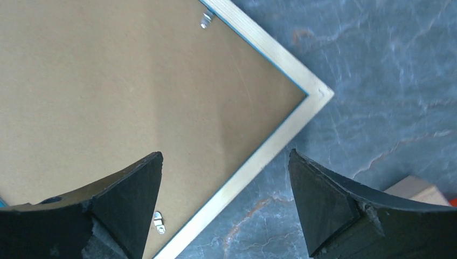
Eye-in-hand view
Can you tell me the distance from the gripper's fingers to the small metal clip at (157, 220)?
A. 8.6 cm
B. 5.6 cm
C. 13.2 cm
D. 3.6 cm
C. 13.2 cm
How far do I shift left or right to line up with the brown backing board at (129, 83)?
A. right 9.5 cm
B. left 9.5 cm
B. left 9.5 cm
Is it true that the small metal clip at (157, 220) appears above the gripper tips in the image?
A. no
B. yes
A. no
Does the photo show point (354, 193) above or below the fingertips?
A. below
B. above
A. below
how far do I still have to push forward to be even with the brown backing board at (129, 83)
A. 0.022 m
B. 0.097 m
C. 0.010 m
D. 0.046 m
B. 0.097 m
